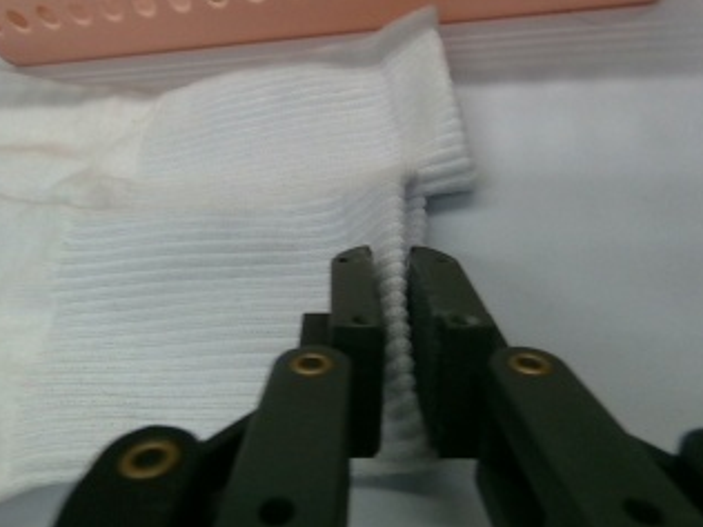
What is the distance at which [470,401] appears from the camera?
7.5cm

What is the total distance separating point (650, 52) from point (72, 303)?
17.7 cm

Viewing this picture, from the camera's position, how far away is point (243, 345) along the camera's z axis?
101mm

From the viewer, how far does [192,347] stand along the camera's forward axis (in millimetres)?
103

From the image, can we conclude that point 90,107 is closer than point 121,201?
No

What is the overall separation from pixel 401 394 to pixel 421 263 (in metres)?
0.024

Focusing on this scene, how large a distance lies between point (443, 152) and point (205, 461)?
0.278 ft

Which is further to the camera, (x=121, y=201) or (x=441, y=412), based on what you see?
(x=121, y=201)

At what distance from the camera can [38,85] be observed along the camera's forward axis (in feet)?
0.660

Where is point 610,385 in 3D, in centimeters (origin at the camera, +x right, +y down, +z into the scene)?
(5.4, 2.6, 10.0)

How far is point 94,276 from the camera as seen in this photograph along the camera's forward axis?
12.0 cm

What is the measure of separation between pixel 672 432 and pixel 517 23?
134 mm

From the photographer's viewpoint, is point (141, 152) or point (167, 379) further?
point (141, 152)

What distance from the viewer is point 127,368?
10.4 centimetres

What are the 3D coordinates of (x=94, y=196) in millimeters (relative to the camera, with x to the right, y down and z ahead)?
(-79, -20, 148)

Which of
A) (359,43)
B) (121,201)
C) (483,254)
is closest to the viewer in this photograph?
(483,254)

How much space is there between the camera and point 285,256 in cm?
11.1

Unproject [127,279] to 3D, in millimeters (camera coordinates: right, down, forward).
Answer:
(-54, 4, 117)

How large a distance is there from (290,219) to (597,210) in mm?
77

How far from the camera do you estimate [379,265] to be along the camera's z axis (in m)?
0.099

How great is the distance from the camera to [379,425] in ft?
0.261

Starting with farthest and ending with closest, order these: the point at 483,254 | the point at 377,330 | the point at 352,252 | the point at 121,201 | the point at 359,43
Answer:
the point at 359,43 > the point at 121,201 > the point at 483,254 > the point at 352,252 > the point at 377,330

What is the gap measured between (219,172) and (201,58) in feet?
0.253
